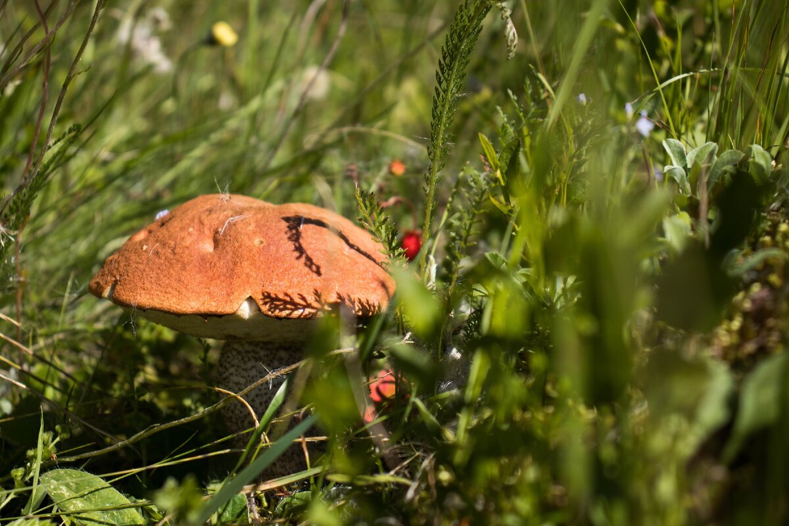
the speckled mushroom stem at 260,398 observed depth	381 millimetres
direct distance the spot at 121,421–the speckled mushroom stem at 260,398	78 millimetres
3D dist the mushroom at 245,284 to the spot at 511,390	114 millimetres
